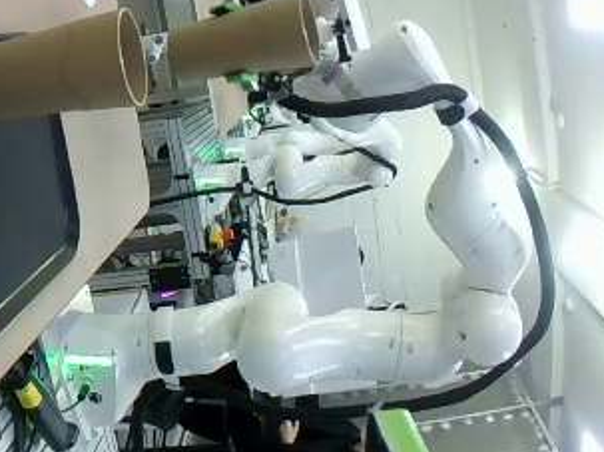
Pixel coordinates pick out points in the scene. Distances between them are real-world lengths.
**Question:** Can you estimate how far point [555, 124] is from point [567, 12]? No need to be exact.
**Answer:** 67 centimeters.

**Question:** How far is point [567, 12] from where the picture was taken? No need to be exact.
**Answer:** 370 centimeters.

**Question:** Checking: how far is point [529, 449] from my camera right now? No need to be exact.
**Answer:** 449 centimeters.

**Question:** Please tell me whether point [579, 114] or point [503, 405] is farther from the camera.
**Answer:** Point [503, 405].

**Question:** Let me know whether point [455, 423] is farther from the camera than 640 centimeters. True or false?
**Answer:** False.

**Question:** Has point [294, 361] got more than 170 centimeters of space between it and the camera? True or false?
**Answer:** False.

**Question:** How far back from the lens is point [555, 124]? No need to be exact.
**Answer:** 408 centimeters.

